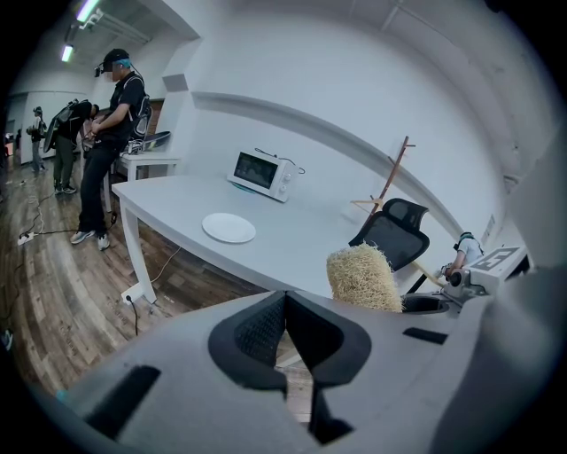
[request] Estimate how far from the lens pixel column 274, row 240 is. Use inches. Answer in JSON.
[reply] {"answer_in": 16.1}
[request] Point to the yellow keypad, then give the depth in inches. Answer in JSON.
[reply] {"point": null, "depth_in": null}
[request] depth of the scrubber
Use inches. Answer in JSON.
[reply] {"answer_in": 4.2}
[request] distance camera pixel column 314, row 159
Use inches. Answer in JSON.
[reply] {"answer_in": 45.3}
